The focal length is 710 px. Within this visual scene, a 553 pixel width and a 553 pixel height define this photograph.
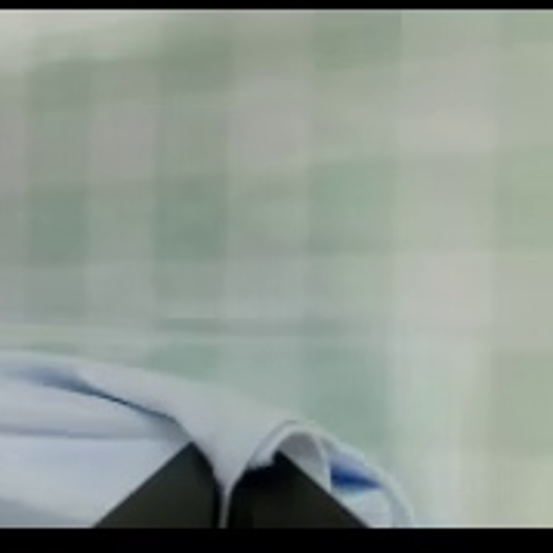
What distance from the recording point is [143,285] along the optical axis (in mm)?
342

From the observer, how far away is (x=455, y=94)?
0.976 ft

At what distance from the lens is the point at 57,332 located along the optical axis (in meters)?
0.357

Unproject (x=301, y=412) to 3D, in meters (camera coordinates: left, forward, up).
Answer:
(-0.011, 0.313, -0.060)

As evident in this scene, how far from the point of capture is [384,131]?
0.306m

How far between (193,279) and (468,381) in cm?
13.0

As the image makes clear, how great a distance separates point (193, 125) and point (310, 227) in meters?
0.077

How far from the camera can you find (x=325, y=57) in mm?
316

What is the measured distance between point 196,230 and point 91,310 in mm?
70

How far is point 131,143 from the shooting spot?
0.346 m

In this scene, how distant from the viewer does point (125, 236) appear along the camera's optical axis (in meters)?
0.346

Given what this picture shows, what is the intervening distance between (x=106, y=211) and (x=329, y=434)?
0.154 meters

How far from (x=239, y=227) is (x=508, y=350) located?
127 millimetres

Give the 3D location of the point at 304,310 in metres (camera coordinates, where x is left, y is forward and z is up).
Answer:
(-0.012, 0.315, -0.015)

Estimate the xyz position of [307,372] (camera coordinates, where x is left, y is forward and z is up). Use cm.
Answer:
(-1.4, 31.3, -4.2)

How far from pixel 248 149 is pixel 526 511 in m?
0.191

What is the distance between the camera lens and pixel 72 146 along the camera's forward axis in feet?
1.173

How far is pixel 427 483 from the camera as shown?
0.965ft
